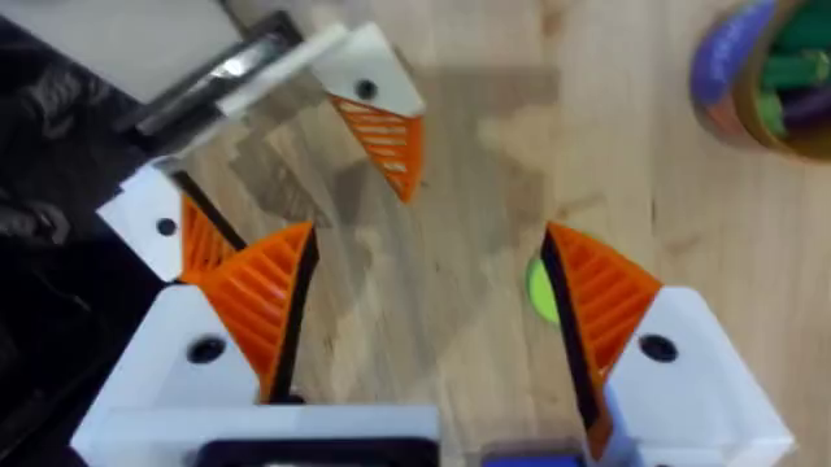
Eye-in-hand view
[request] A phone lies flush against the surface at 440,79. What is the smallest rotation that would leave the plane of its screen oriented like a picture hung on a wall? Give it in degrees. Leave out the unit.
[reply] 90
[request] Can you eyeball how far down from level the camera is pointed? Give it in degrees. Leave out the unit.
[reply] 71
